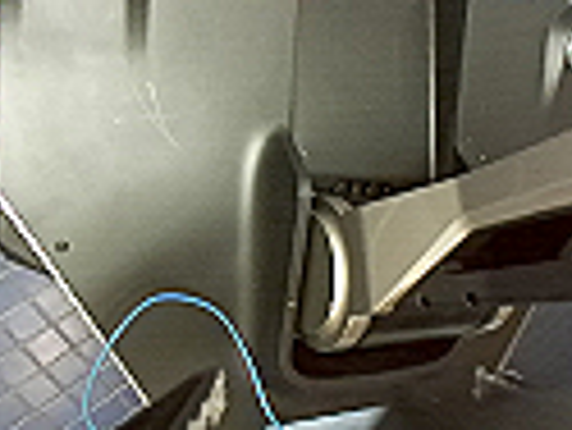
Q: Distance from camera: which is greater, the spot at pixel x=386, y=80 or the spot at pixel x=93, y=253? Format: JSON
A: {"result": "spot at pixel x=386, y=80"}
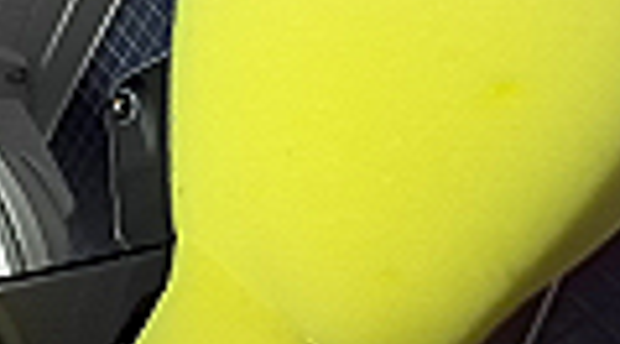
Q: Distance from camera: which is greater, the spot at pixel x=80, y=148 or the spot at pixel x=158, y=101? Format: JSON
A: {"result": "spot at pixel x=80, y=148"}
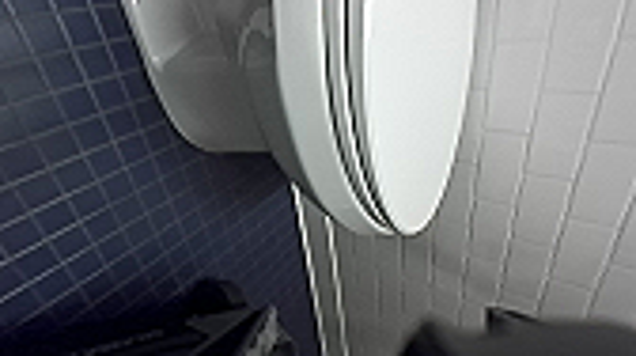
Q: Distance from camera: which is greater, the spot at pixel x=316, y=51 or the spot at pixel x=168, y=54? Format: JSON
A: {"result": "spot at pixel x=168, y=54"}
